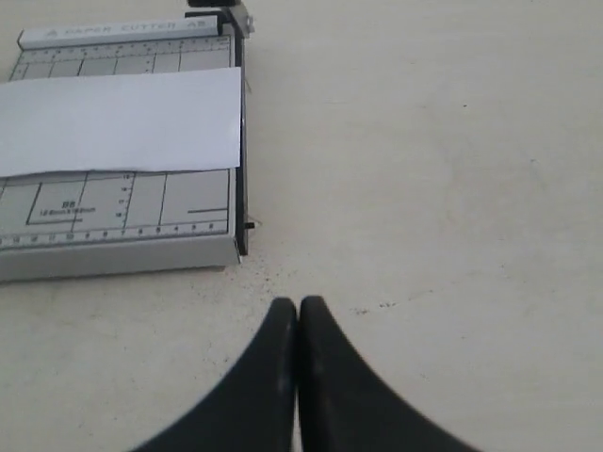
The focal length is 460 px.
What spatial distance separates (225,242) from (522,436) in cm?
18.4

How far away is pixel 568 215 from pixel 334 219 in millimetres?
154

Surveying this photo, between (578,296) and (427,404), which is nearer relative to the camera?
(427,404)

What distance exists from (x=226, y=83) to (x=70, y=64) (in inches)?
5.21

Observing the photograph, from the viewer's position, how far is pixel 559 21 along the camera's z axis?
449 millimetres

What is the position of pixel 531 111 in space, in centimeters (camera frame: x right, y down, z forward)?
(18.4, -7.6, 37.3)

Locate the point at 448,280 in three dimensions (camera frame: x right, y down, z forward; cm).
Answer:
(9.1, 4.5, 28.6)

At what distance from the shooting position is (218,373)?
257mm

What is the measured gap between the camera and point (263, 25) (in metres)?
0.47

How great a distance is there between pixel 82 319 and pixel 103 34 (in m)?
0.24

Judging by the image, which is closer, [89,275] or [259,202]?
[89,275]

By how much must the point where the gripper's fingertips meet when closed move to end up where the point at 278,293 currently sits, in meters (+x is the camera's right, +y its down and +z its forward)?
(-0.013, 0.021, 0.165)

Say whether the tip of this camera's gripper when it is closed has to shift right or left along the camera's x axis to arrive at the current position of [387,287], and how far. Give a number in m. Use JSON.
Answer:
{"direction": "right", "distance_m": 0.054}

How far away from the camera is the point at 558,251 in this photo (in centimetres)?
29.4

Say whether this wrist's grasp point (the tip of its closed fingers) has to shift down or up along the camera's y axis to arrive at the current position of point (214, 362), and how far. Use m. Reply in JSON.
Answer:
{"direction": "down", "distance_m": 0.055}

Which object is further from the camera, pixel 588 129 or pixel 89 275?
pixel 588 129

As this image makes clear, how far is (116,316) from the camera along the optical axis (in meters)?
0.28

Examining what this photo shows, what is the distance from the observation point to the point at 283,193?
333 mm

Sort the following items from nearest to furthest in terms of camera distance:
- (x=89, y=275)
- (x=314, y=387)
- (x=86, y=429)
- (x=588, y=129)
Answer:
1. (x=314, y=387)
2. (x=86, y=429)
3. (x=89, y=275)
4. (x=588, y=129)

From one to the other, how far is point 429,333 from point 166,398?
14.9cm

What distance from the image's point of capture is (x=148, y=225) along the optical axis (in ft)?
0.90

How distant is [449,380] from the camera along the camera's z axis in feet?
0.82

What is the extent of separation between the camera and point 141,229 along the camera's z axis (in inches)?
10.72

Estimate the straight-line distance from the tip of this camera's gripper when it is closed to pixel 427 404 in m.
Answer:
0.16

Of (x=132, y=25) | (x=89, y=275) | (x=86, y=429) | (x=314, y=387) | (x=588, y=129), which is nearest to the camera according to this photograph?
(x=314, y=387)

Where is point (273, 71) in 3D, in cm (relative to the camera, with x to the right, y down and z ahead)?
(-2.4, -12.4, 42.3)

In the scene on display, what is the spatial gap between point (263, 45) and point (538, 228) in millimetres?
293
